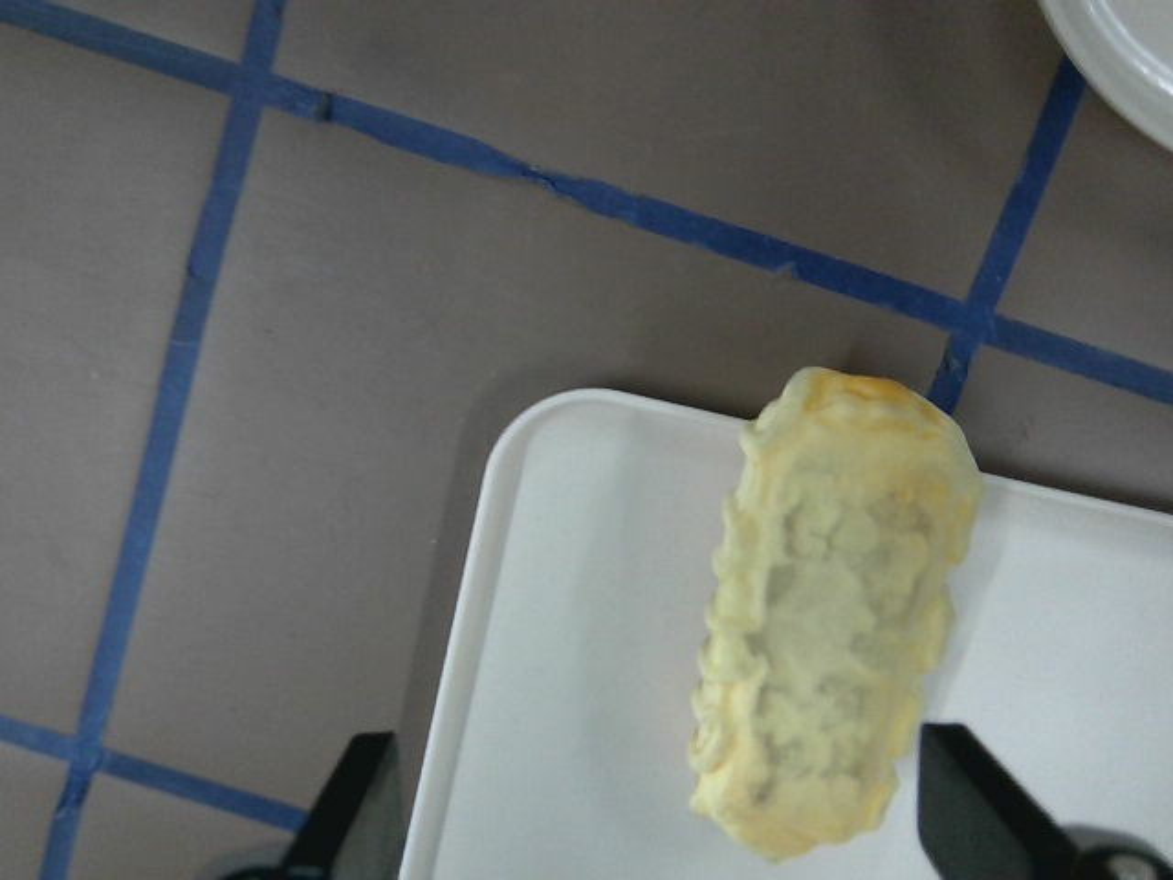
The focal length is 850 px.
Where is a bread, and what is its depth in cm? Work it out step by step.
Position in the image: (853, 505)
Edges: (716, 592), (942, 646)
Size in the image = sqrt((942 - 716)^2 + (646 - 592)^2) = 232 px
Real size ≈ 6.6 cm
Distance = focal length * real size / size in the image = 850 * 6.6 / 232 = 24.2 cm
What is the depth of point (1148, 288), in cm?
26.5
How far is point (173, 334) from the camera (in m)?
0.275
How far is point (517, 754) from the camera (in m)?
0.296
